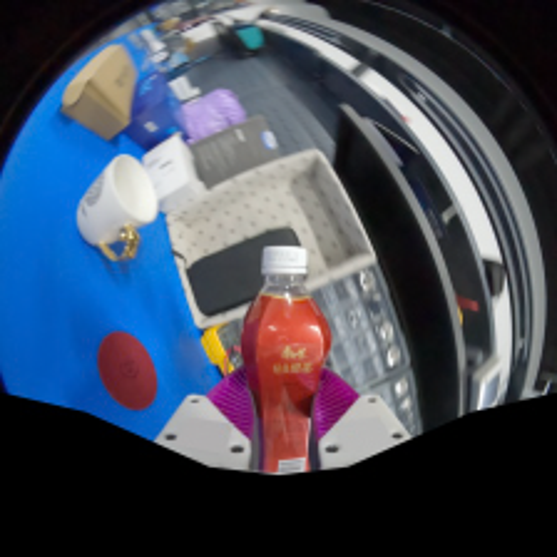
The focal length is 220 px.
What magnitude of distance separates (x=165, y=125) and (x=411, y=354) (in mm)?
899

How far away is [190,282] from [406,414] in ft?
2.010

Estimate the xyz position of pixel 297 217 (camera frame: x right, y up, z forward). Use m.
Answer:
(0.037, 0.129, 0.457)

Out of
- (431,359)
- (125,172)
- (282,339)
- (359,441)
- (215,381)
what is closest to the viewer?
(359,441)

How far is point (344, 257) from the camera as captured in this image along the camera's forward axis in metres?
0.440

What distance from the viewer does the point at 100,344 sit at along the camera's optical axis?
0.491 feet

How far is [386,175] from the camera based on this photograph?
1.144 ft

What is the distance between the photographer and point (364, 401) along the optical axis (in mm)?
86

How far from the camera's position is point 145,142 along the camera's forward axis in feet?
1.125

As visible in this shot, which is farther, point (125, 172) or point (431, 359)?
point (431, 359)

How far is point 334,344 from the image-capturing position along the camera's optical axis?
17.66 inches

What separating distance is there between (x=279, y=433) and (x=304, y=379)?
0.140 feet

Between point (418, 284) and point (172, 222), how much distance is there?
540mm

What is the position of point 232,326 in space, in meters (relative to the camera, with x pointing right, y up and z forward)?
(-0.103, -0.108, 0.459)

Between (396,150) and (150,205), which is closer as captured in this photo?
(150,205)

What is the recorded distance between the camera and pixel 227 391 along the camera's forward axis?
0.099 m

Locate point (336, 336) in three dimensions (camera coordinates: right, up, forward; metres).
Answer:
(0.124, -0.130, 0.450)

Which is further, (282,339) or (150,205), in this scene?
(150,205)

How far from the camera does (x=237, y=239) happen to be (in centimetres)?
46.2

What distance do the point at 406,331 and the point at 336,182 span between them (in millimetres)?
472

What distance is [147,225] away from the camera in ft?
1.073

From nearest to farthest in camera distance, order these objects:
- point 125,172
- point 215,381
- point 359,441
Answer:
point 359,441, point 125,172, point 215,381

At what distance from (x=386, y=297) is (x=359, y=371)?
0.179m
